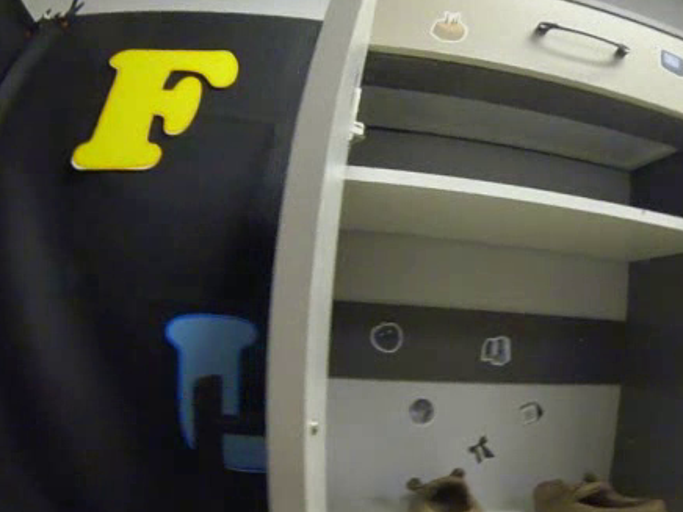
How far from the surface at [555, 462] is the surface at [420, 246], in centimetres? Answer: 44.4
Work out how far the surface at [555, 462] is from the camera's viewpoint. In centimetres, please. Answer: 67.0
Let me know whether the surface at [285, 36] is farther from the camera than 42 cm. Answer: Yes.
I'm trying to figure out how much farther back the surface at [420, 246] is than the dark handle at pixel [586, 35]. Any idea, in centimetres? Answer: 23.3
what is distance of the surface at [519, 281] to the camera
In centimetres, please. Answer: 72.5
